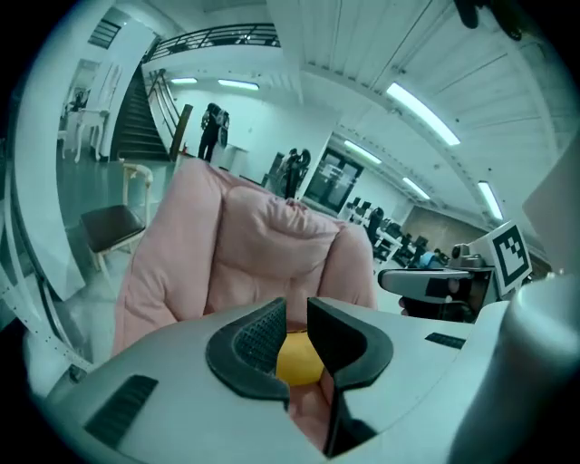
**What's the camera's distance to the spot at pixel [369, 127]? Round it.**
2.7 metres.

**What is the depth value of the spot at pixel [207, 243]? Round it.**
0.3 metres.

**Is the spot at pixel [279, 150] farther from the camera than the spot at pixel [349, 179], or is it the other way around?**
The spot at pixel [349, 179].

**From the camera's point of view, which is nearer: the spot at pixel [215, 124] or the spot at pixel [401, 142]?**
The spot at pixel [215, 124].

